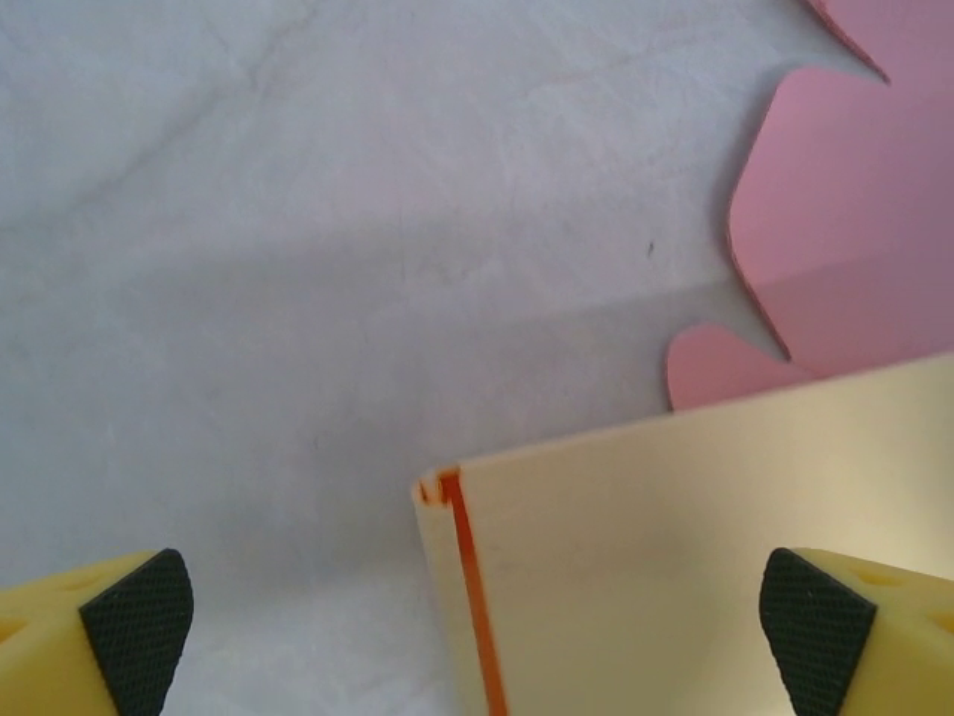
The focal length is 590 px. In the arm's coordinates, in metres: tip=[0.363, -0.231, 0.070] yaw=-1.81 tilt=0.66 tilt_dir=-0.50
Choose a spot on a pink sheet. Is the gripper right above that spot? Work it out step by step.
Pink sheet: pixel (842, 202)
Going straight down, the gripper lands at: (430, 542)
Gap right in the picture ≈ 0.126 m
Gap up in the picture ≈ 0.097 m
Picture right, in the arm's axes = (cos(yaw), sin(yaw)) = (cos(-1.81), sin(-1.81)) = (-0.237, -0.972)
Picture up, in the arm's axes = (-sin(yaw), cos(yaw)) = (0.972, -0.237)
Move = gap right × picture right + gap up × picture up = 0.126 × (-0.237, -0.972) + 0.097 × (0.972, -0.237) = (0.064, -0.145) m
Goal = tip + move = (0.363, -0.231) + (0.064, -0.145) = (0.427, -0.376) m
Length of the move = √(0.064² + (-0.145)²) = 0.158 m
Lined up (within 0.02 m)? 0.158 ≥ 0.02, so no
